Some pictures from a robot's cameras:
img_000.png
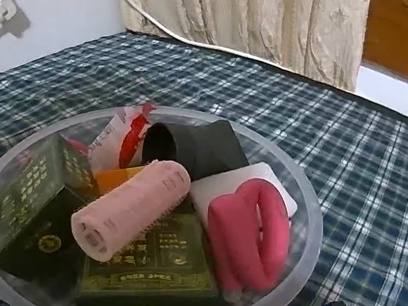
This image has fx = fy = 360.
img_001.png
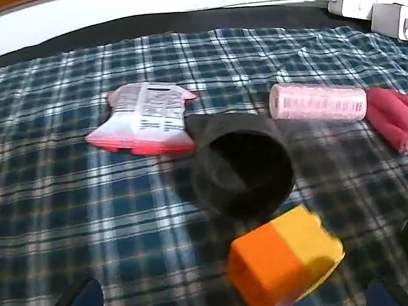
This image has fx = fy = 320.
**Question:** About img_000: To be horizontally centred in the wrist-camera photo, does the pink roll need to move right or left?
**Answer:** right

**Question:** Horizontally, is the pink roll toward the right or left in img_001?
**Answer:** right

